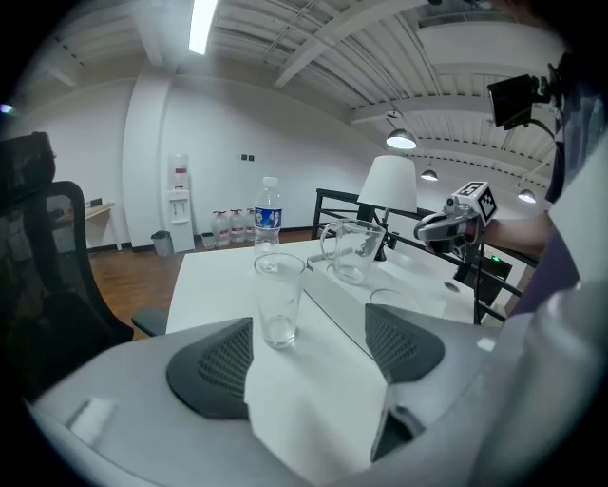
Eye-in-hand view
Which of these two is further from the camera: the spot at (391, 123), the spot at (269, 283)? The spot at (391, 123).
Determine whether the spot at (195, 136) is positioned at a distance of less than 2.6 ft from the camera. No.
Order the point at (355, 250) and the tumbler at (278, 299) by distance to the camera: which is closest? The tumbler.
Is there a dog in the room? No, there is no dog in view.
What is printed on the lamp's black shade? The lamp's shade is actually white and looks plain.
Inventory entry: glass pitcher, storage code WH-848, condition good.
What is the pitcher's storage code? WH-848
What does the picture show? A fisheye view past gripper jaws shows a white table with a clear glass, a water bottle, a glass pitcher and a lamp, in a white-walled room with a water dispenser.
